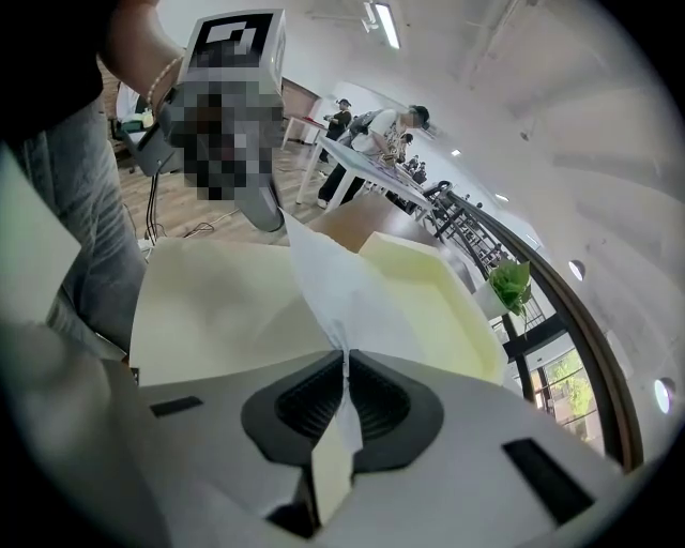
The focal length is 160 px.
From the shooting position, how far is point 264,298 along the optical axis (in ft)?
0.52

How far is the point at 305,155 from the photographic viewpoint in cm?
325.5

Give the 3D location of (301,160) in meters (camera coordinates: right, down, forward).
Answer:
(-0.925, -2.359, 2.942)

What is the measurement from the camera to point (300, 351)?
0.14 meters

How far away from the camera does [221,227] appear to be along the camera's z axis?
3.434 ft

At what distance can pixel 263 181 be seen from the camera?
4.64 inches

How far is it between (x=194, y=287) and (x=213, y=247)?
0.05 m

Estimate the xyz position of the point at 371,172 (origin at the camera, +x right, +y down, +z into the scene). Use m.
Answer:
(0.177, -0.667, 0.979)

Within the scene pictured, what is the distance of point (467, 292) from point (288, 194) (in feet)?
6.76

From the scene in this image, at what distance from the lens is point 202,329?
110mm

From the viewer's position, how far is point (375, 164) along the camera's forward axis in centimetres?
128.9

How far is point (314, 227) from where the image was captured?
290mm

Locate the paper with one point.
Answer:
(333, 273)

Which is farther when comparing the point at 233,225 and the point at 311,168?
the point at 311,168

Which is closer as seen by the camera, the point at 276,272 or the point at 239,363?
the point at 239,363

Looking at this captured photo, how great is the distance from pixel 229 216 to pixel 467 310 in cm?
159.8

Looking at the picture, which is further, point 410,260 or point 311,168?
point 311,168

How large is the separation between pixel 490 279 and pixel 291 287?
47.9 centimetres
